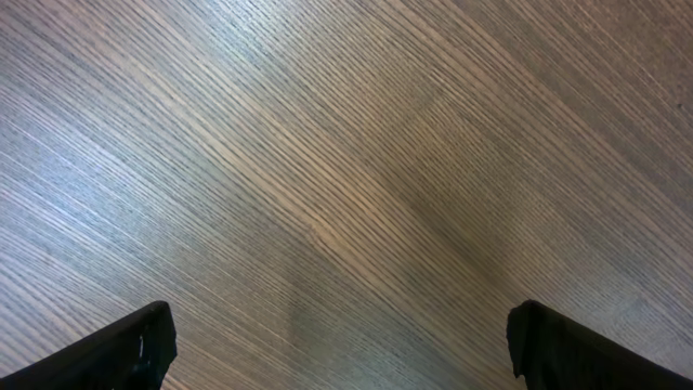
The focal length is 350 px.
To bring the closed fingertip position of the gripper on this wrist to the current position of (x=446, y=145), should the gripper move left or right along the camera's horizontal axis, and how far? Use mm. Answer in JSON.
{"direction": "right", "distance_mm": 50}

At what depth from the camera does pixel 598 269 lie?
192mm

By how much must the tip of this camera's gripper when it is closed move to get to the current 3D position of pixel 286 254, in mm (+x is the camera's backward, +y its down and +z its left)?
(-93, -3, 32)

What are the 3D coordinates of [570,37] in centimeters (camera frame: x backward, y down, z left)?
(-16.3, -7.4, -10.3)

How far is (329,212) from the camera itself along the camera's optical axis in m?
0.183

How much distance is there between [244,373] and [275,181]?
118 mm

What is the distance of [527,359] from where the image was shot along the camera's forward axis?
3.55 inches

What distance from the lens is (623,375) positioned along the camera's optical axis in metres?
0.060

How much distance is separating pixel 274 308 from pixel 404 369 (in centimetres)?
8.5

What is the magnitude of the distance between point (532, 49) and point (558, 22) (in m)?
0.016

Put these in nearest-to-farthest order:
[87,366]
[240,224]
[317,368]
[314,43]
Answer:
[87,366], [314,43], [240,224], [317,368]

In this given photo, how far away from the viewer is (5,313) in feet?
0.641

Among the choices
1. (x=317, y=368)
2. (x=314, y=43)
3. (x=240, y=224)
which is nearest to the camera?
(x=314, y=43)

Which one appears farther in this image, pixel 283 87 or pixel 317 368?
pixel 317 368

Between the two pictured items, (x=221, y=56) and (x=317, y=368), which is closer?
(x=221, y=56)

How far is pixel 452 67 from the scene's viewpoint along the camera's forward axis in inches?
6.53

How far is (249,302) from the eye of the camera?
7.69 inches

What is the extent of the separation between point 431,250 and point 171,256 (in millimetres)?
140

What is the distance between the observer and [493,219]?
0.604 ft

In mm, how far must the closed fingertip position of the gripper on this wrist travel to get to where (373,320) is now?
111

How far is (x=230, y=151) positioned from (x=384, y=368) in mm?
151

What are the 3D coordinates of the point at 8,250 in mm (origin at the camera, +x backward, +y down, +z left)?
(-186, 29, 182)

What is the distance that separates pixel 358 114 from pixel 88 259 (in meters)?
0.164

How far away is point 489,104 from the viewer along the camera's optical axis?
170 mm

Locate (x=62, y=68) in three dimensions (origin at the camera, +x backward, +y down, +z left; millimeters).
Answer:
(-164, -60, 136)

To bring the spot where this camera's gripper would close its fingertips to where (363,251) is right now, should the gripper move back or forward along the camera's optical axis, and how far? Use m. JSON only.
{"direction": "forward", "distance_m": 0.093}
